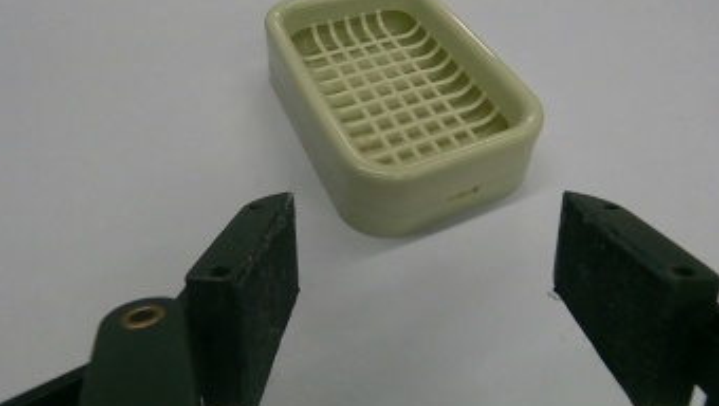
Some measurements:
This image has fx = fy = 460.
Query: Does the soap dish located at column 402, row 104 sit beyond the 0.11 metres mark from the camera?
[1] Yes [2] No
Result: 1
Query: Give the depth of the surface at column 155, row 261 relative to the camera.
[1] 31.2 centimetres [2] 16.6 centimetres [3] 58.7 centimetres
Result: 2
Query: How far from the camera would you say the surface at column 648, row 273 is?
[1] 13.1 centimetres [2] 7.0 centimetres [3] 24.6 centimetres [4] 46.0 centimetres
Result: 2
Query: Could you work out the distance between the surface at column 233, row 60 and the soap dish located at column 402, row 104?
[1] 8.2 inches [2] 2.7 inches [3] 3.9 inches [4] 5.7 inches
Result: 3
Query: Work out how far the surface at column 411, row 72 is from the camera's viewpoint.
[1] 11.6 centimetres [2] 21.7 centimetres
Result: 2
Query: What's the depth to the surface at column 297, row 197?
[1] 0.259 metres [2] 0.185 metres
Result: 2
